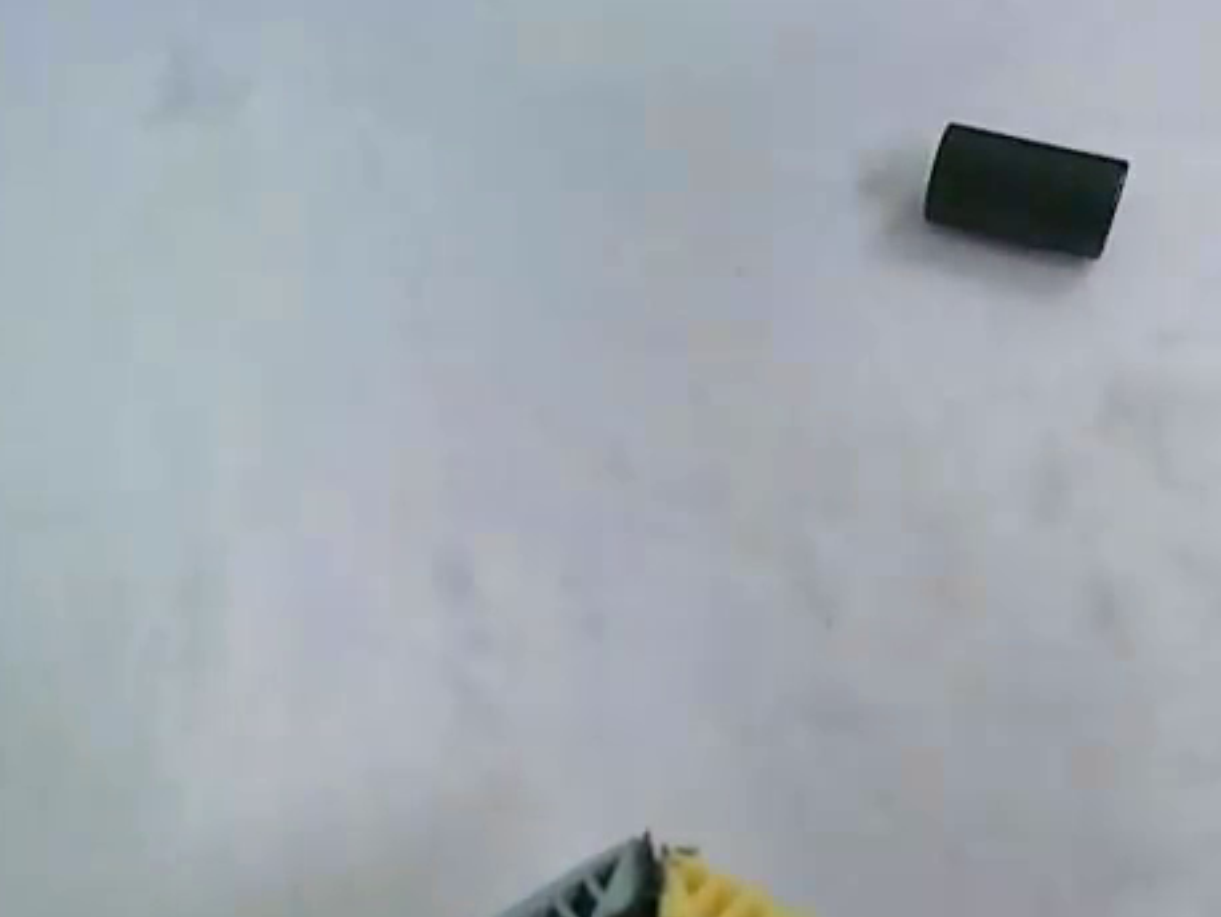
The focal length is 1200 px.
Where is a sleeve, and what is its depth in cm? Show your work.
Position in the image: (1027, 187)
Edges: (928, 174), (1116, 214)
Apparent span = sqrt((1116 - 928)^2 + (214 - 174)^2) = 192 px
Physical span: about 3.3 cm
Depth = focal length * physical span / apparent span = 1200 * 3.3 / 192 = 20.6 cm
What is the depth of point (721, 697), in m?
0.18
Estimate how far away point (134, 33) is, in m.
0.25
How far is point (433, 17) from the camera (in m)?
0.24
